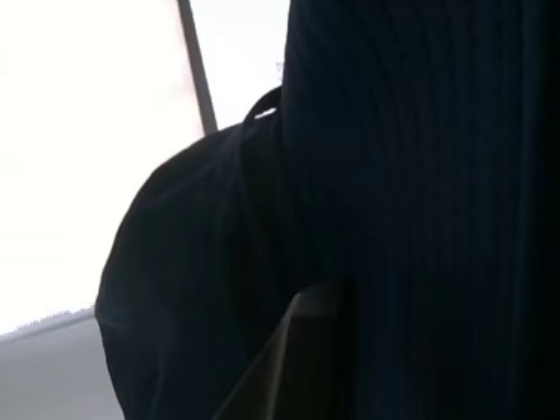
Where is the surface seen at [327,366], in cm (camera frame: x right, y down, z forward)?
(0.6, 1.8, 6.8)

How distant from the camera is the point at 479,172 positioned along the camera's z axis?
63 mm

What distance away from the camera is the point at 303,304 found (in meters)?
0.076

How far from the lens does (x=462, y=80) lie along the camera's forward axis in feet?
0.213

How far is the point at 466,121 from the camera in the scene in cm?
6.5

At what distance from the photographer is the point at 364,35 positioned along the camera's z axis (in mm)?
89

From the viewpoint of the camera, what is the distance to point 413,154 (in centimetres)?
7.8

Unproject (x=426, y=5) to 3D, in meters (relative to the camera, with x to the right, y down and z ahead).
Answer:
(0.017, -0.024, 0.071)

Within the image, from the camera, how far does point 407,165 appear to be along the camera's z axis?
82 mm

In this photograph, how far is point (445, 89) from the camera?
0.068m

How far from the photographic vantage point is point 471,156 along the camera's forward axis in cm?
6.4

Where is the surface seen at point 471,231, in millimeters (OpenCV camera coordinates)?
(22, 2, 66)
